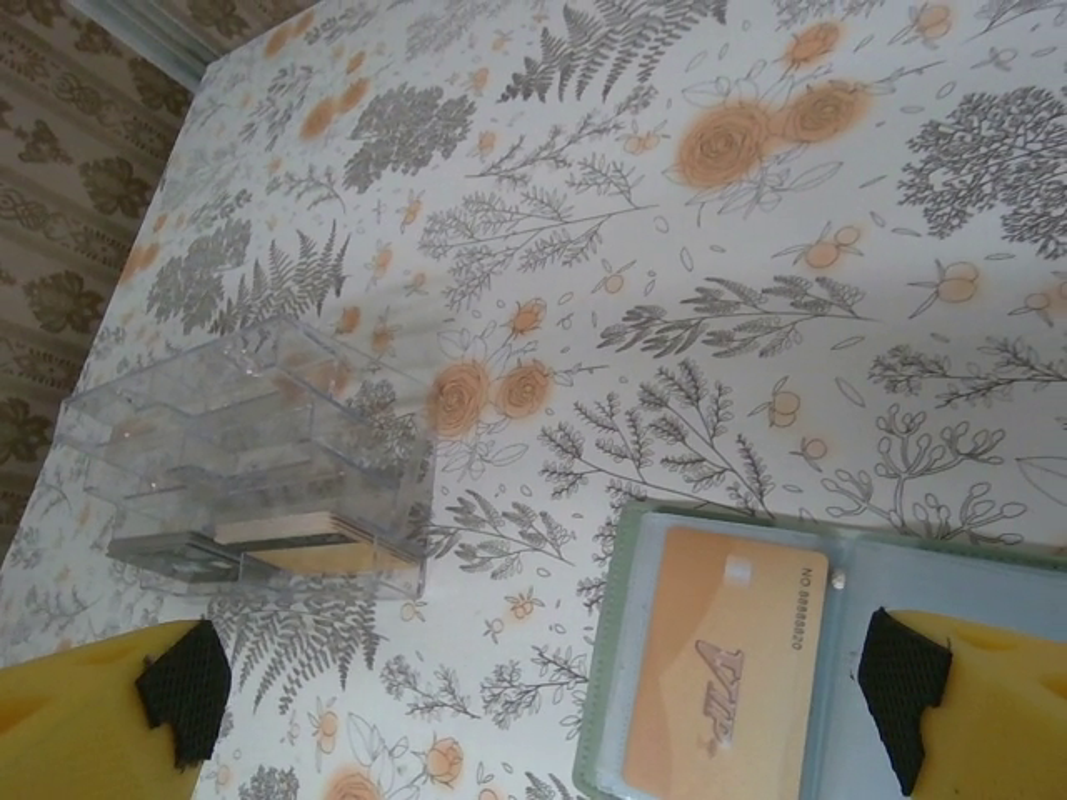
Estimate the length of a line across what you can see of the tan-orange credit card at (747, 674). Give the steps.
Physical size ≈ 5.3 cm
Endpoints: (643, 658), (811, 685)
Size in pixels = √((811 − 643)² + (685 − 658)²) = 170 px
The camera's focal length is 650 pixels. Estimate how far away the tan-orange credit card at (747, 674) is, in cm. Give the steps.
Distance from the camera = focal length × physical size ÷ size in pixels = 650 × 5.3 ÷ 170 = 20.3 cm
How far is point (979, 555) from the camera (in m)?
0.183
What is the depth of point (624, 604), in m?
0.232
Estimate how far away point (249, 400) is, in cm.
30.1
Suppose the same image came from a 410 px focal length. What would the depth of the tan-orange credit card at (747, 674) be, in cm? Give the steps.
Distance from the camera = focal length × physical size ÷ size in pixels = 410 × 5.3 ÷ 170 = 12.8 cm
